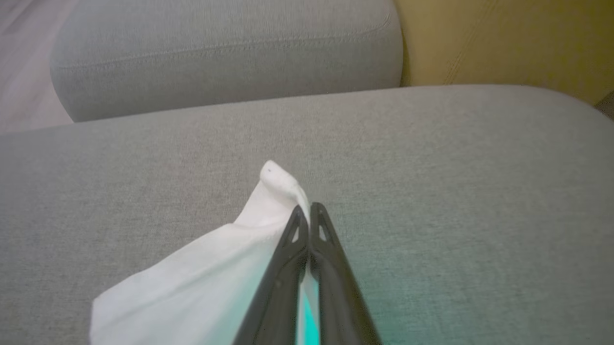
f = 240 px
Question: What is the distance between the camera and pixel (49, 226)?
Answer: 15.8 centimetres

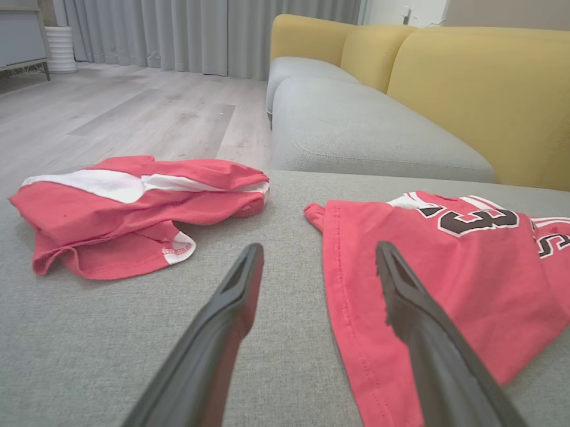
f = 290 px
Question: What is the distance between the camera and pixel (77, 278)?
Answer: 24.0 centimetres

